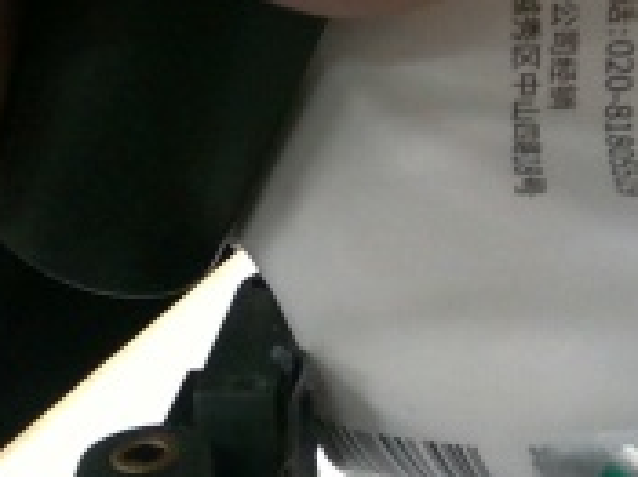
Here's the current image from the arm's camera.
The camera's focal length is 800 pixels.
Camera-to-point (388, 416) range? Reply in plain English. Looking through the camera, point (388, 416) is about 3.3 inches away.
Estimate the distance between the camera and point (344, 176). Reply in plain English. The z-distance from the camera to point (344, 176) is 3.4 inches.
What's the z-distance of point (264, 435) from the camera? Reply in plain English. In this image, the depth of point (264, 435) is roughly 3.2 inches.
how far apart point (344, 176) and point (340, 103)
Reply in plain English. The Euclidean distance from point (344, 176) to point (340, 103) measures 0.3 inches.
Depth estimate for point (537, 143), please. Reply in plain English. From the viewpoint of this photo, point (537, 143) is 3.2 inches away.
